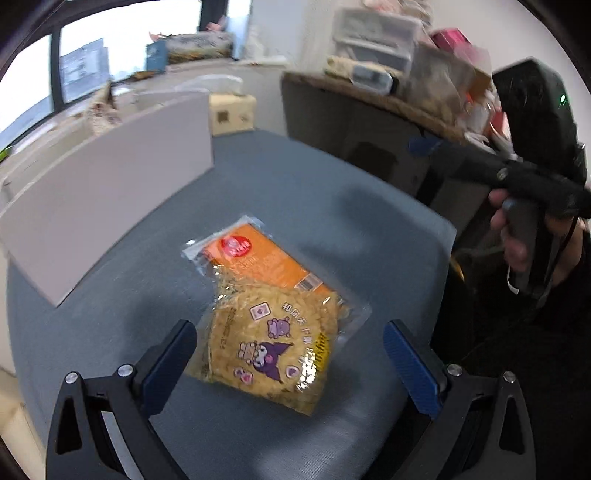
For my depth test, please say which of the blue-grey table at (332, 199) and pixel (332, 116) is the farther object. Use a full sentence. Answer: For the blue-grey table at (332, 199) versus pixel (332, 116), the deeper object is pixel (332, 116).
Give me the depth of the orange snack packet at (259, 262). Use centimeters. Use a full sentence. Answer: From the lens, the orange snack packet at (259, 262) is about 19.3 centimetres away.
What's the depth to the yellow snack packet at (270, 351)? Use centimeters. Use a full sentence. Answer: Seen from the camera, the yellow snack packet at (270, 351) lies at a depth of 13.5 centimetres.
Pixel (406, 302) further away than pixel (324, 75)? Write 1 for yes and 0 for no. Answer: 0
